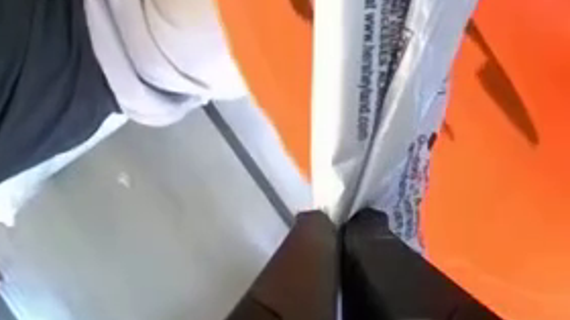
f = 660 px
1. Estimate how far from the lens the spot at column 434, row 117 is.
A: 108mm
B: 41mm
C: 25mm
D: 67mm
A: 108mm
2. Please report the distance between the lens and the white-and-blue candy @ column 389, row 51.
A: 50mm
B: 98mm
B: 98mm
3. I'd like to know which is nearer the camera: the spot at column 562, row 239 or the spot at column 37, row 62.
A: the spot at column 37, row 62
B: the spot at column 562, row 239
B: the spot at column 562, row 239
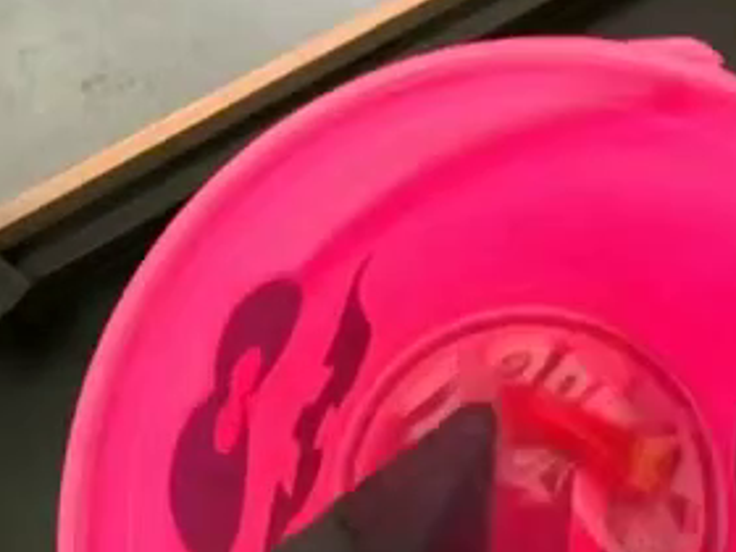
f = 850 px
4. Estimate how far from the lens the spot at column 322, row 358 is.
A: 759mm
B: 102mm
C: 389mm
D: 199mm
D: 199mm
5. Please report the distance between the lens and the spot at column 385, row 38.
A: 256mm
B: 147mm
A: 256mm
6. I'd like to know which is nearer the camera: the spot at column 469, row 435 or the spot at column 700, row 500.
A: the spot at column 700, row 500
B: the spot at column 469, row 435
B: the spot at column 469, row 435
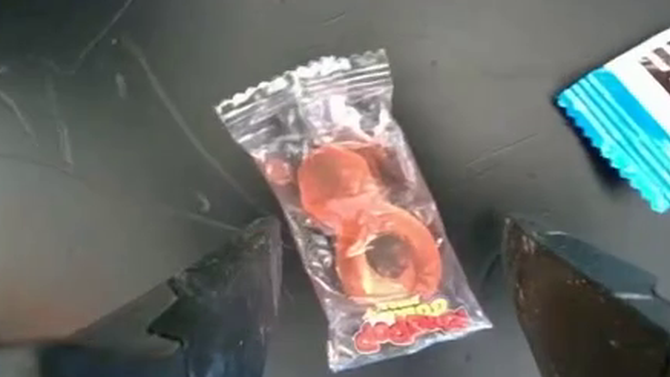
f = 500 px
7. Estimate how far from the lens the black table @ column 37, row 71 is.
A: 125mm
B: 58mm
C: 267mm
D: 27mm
A: 125mm
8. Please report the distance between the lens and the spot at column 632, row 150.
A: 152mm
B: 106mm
B: 106mm
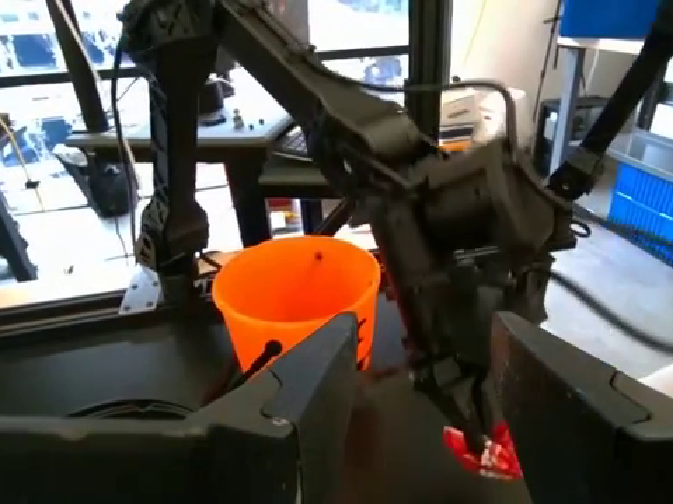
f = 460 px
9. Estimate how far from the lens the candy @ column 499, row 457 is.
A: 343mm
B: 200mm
A: 343mm
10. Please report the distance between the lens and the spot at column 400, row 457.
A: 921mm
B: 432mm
B: 432mm
